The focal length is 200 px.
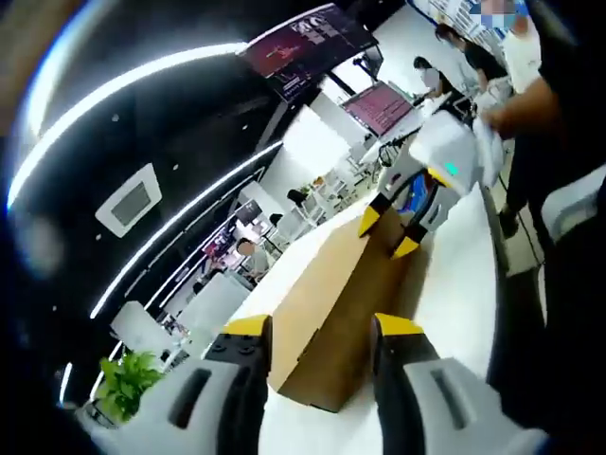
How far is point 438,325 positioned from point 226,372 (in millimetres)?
212

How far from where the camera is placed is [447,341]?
149 mm

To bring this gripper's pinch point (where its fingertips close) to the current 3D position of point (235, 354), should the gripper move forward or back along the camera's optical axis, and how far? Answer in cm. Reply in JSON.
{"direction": "back", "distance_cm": 5.7}

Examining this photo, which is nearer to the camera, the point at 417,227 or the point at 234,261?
the point at 417,227

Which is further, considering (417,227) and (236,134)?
(236,134)

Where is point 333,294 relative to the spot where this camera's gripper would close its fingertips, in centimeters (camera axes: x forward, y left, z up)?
(9.6, -2.1, -2.3)

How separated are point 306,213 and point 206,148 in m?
2.17

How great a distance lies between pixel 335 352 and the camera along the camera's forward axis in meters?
0.19

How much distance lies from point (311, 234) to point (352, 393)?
908mm

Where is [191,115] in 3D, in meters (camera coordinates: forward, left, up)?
(1.885, 1.628, 1.483)

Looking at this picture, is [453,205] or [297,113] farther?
[297,113]

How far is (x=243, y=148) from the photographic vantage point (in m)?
3.85

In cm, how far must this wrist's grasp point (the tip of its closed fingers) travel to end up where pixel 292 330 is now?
12.6

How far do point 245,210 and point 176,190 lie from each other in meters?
1.42

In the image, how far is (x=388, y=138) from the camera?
2.237 ft

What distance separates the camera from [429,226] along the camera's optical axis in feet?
0.71

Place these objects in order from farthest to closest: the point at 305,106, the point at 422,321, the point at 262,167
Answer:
1. the point at 262,167
2. the point at 305,106
3. the point at 422,321

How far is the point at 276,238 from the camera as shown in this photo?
3877 mm

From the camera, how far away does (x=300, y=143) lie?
5152 millimetres

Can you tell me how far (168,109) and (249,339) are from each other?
256.4 centimetres

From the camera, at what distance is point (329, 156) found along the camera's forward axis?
5.04 m

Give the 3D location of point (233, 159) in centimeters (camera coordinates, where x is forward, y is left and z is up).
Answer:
(384.2, 181.4, 151.2)

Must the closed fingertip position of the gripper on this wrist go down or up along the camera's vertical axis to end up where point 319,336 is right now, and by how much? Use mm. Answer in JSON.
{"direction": "down", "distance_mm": 57}

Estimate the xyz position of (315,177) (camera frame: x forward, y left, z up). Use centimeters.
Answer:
(536.0, 5.6, 143.5)

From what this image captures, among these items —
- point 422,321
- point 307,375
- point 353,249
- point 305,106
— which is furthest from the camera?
point 305,106

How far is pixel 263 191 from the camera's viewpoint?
213.41 inches

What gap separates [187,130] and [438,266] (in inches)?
116.80
